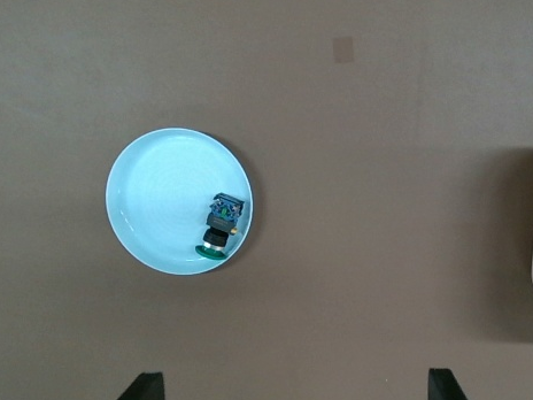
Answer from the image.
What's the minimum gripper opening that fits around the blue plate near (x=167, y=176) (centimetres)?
18.7 centimetres
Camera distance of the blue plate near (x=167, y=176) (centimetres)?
56.5 centimetres
